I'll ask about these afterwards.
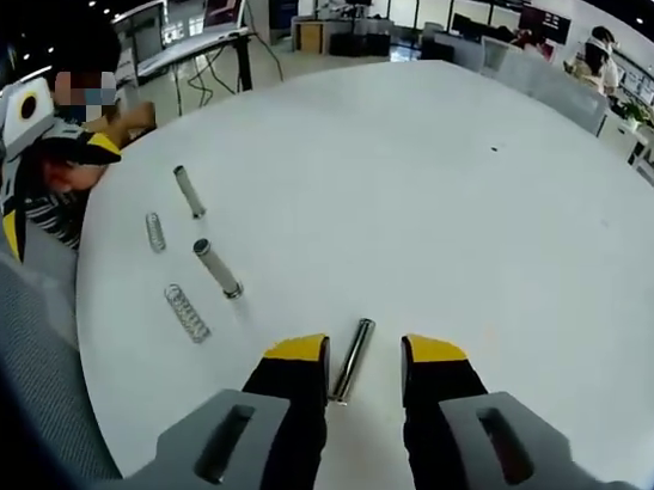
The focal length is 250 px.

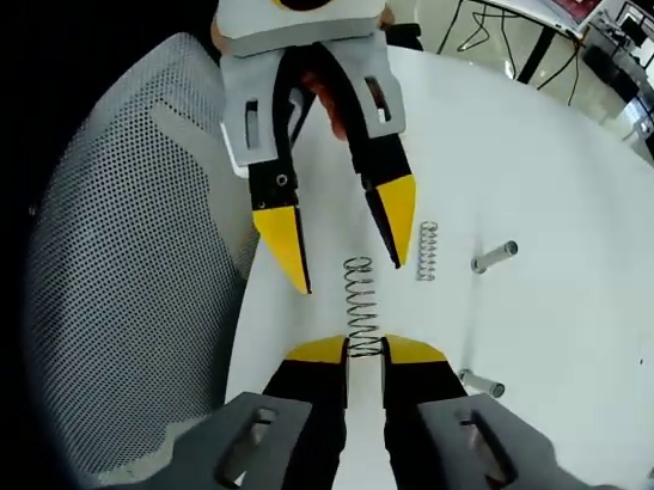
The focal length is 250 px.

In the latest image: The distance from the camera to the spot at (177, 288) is 18.3 centimeters.
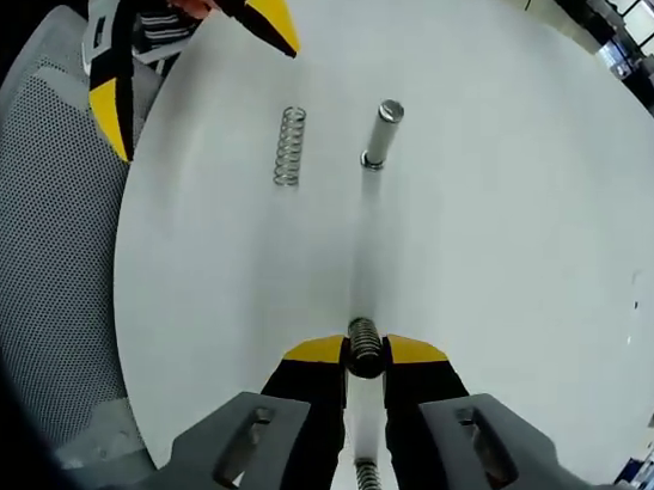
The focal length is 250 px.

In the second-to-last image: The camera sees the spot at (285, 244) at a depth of 12.1 centimeters.
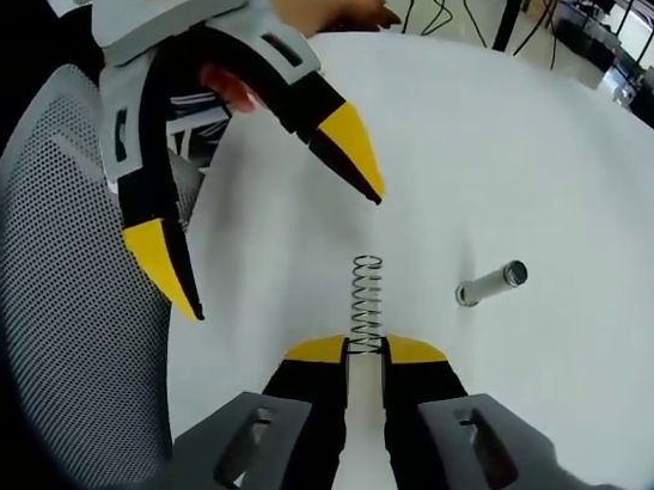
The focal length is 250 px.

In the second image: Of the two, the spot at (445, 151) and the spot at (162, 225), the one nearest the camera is the spot at (162, 225).
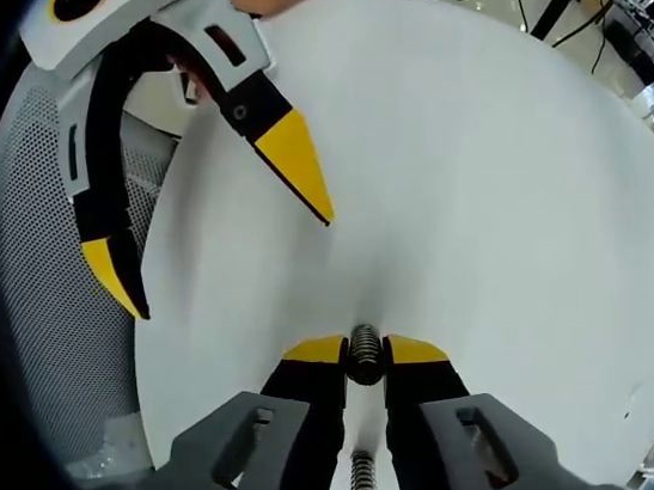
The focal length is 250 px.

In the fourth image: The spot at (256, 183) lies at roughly 19.0 centimeters from the camera.
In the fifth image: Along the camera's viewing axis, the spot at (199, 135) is 17.6 centimeters out.
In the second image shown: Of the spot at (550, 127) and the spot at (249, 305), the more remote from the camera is the spot at (550, 127).
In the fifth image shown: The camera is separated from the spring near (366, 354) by 10.5 centimeters.
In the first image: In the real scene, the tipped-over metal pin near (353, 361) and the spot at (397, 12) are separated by 546.6 centimeters, point to point.
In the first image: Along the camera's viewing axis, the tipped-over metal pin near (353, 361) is 14.6 centimeters out.
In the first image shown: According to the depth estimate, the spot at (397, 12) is 311.2 centimeters from the camera.
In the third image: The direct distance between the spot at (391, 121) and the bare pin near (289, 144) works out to 8.0 centimeters.
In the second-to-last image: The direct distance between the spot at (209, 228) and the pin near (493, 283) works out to 18.9 centimeters.
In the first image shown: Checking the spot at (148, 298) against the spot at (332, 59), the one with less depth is the spot at (148, 298).
